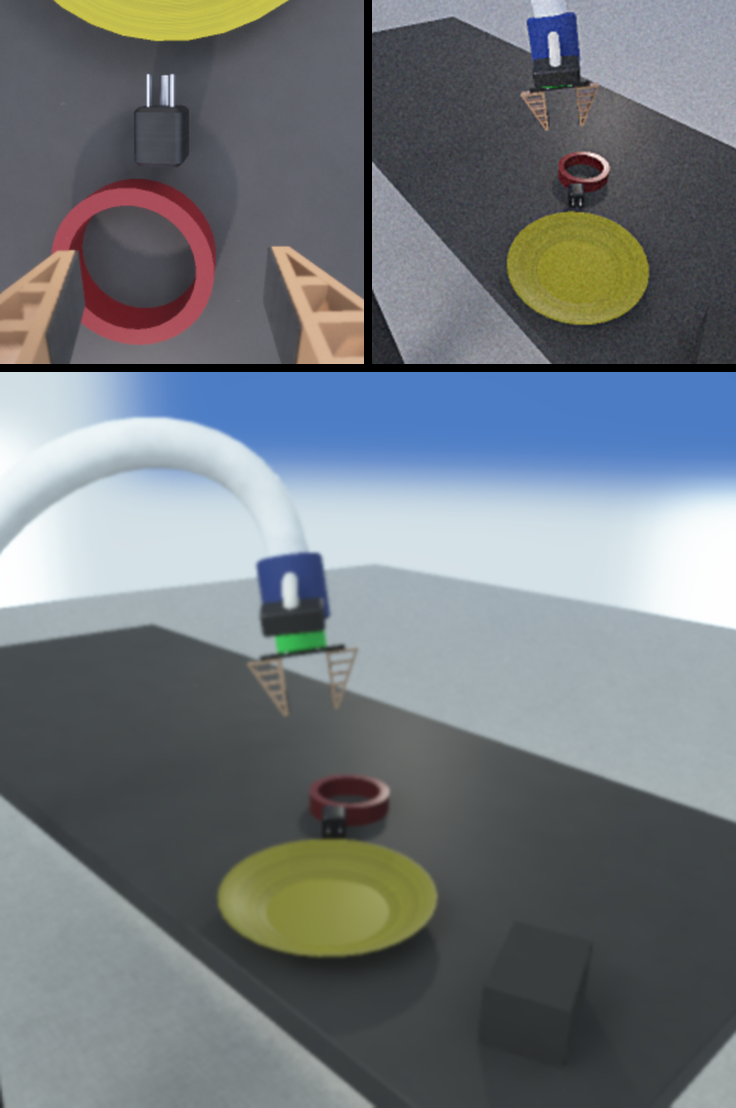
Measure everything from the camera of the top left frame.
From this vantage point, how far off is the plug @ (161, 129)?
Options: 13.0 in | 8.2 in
8.2 in
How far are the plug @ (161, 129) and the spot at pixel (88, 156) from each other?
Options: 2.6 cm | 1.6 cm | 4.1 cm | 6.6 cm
6.6 cm
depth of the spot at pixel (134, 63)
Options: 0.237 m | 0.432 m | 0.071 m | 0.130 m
0.237 m
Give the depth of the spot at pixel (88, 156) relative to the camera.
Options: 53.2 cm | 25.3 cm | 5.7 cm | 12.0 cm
25.3 cm
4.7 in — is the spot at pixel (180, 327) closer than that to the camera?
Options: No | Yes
No
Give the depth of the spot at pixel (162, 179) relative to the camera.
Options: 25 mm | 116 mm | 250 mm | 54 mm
250 mm
